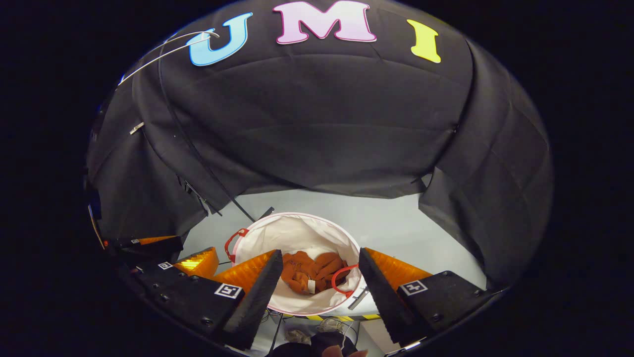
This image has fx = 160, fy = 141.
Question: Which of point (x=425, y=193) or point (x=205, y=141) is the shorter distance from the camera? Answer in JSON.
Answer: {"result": "point (x=205, y=141)"}

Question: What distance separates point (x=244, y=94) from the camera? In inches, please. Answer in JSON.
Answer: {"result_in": 17.9}

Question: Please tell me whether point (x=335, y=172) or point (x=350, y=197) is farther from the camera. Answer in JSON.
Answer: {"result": "point (x=350, y=197)"}

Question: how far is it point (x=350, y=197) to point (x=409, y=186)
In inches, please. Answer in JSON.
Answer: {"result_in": 18.4}

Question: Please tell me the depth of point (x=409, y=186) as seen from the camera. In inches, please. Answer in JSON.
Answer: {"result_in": 41.9}

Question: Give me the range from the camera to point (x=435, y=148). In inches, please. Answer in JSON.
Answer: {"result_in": 28.0}

